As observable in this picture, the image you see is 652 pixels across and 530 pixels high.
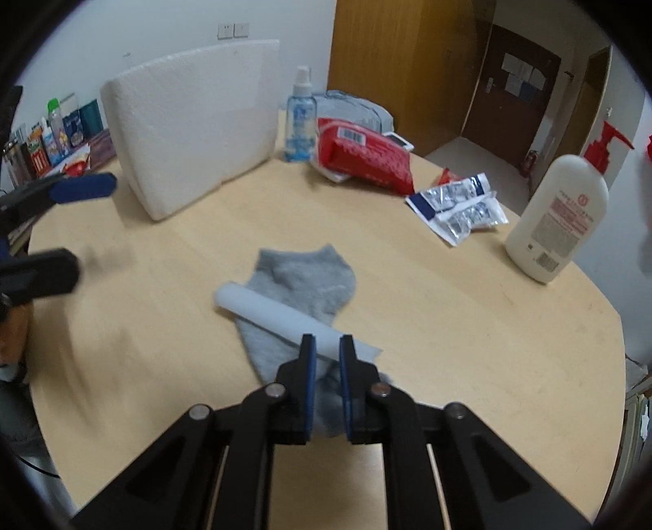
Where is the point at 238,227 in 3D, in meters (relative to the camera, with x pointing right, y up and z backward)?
(-0.081, 0.045, -0.215)

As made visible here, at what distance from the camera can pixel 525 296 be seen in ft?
0.647

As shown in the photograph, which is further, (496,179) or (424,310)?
(496,179)

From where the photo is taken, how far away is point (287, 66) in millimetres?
1056

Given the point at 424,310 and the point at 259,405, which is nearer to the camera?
the point at 259,405

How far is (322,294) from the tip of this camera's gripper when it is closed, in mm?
51

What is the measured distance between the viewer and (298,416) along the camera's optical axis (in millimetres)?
71

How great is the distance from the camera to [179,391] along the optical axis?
0.125 m

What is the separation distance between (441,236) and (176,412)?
0.268 metres

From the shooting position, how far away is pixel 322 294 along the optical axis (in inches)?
6.82

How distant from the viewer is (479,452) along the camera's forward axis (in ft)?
0.168

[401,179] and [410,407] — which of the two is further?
[401,179]

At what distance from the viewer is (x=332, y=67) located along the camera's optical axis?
1.267 m

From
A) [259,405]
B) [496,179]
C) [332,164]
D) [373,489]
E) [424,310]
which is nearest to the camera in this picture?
[259,405]

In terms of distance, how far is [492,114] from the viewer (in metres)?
2.384

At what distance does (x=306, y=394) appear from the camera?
0.261 ft

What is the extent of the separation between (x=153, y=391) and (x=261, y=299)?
100mm

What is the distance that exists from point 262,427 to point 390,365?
108 mm

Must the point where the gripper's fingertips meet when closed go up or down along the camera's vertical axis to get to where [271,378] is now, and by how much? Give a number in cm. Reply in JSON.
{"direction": "down", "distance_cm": 2.2}

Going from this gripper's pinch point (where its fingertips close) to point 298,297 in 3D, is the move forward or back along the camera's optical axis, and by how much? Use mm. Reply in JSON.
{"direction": "forward", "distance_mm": 43}

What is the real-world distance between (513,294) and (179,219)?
34.4 centimetres

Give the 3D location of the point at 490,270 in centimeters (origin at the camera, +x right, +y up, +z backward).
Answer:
(16.4, 0.7, -21.2)

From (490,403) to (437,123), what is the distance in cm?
248.8

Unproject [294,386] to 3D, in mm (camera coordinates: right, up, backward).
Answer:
(-12, -39, -84)

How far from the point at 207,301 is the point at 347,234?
0.131 meters

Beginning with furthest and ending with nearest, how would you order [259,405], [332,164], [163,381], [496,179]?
[496,179], [332,164], [163,381], [259,405]

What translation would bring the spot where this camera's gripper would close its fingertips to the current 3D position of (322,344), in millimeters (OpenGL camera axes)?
(-4, -3, -15)
